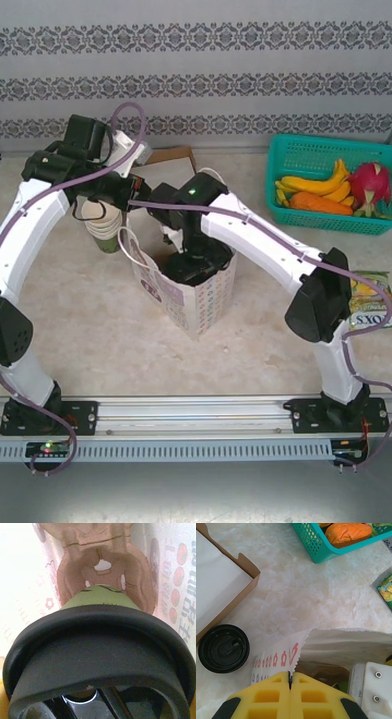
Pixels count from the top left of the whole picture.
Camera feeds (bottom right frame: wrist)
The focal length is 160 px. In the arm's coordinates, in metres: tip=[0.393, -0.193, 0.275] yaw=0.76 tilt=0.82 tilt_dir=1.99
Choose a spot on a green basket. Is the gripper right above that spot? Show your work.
Green basket: at (310, 541)
Where the gripper would land: (248, 675)
Error right in the picture ≈ 0.124 m
Error up in the picture ≈ 0.325 m
Picture right, in the arm's axes = (cos(yaw), sin(yaw)) = (cos(0.76), sin(0.76)) = (0.725, 0.689)
Picture up, in the arm's axes = (-sin(yaw), cos(yaw)) = (-0.689, 0.725)
Move = error right × picture right + error up × picture up = 0.124 × (0.725, 0.689) + 0.325 × (-0.689, 0.725) = (-0.134, 0.321) m
Goal = tip + move = (0.393, -0.193) + (-0.134, 0.321) = (0.259, 0.128) m
Distance to move = √((-0.134)² + 0.321²) = 0.348 m
Lined up (within 0.02 m)? 0.348 ≥ 0.02, so no
